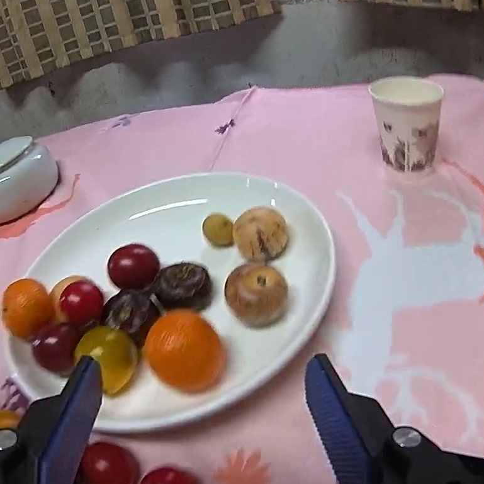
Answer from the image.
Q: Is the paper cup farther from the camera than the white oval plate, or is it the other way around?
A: white oval plate
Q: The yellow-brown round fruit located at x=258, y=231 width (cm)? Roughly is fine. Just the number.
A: 4
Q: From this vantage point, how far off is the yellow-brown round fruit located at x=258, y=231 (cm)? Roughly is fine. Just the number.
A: 28
